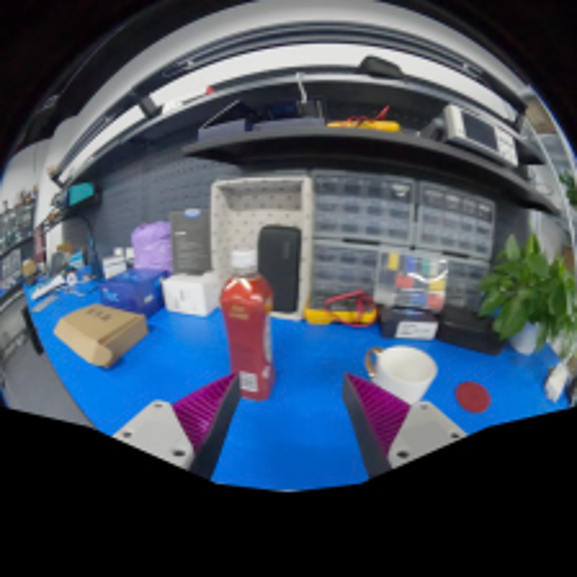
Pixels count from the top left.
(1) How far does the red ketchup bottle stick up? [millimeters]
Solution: It stands 218 mm high.
